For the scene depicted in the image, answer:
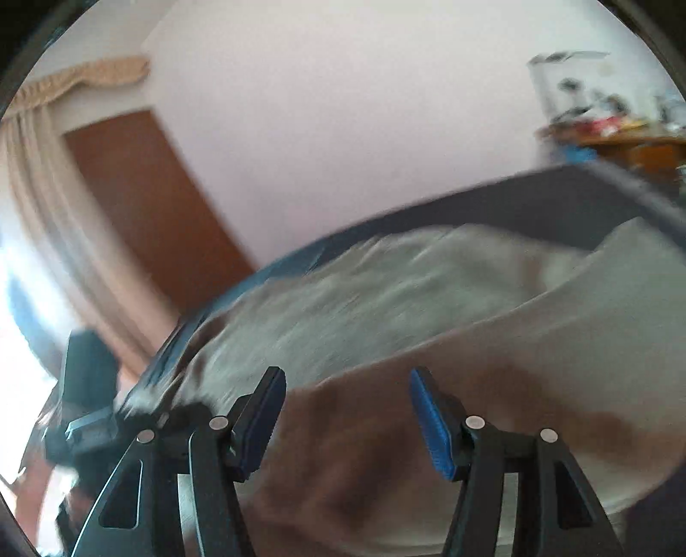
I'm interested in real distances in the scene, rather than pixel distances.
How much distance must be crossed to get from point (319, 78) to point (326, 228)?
98.7cm

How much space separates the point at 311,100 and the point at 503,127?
1.095 metres

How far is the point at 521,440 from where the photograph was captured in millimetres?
65

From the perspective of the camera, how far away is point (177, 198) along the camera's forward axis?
4.771 feet

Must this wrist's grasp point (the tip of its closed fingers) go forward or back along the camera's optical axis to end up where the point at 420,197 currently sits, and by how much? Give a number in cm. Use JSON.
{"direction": "forward", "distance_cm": 131.6}

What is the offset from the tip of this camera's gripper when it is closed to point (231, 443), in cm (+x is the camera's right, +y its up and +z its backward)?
(-3.8, -0.8, 6.3)

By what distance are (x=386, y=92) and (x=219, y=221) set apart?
149.4 cm

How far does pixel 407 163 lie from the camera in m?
1.338

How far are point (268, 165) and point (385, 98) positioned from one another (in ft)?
2.755

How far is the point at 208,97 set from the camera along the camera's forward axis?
3.901ft

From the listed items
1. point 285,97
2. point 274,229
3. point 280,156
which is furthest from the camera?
point 274,229

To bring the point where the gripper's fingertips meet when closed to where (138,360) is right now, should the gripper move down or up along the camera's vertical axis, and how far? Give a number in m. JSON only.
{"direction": "down", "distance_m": 0.248}

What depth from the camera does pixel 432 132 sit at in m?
1.187

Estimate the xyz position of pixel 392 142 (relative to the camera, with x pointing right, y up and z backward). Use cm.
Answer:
(23.7, 87.0, -127.8)

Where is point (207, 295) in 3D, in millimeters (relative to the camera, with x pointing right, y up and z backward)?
(-958, 20, -1587)

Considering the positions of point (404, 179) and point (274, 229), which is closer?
point (404, 179)

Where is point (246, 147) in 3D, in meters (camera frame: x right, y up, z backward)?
(-0.674, 0.986, -1.419)

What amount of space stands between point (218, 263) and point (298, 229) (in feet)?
2.100

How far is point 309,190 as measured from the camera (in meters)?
1.557

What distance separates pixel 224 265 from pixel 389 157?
136.2 cm

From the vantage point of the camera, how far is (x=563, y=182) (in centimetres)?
26.9

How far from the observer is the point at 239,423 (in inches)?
2.89

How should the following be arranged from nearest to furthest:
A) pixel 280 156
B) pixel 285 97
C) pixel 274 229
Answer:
pixel 285 97 < pixel 280 156 < pixel 274 229

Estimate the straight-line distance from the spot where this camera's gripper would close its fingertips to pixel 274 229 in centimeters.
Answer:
182.3

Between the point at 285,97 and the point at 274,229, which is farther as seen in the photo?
the point at 274,229

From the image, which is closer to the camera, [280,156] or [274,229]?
[280,156]

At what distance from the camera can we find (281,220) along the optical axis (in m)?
1.734
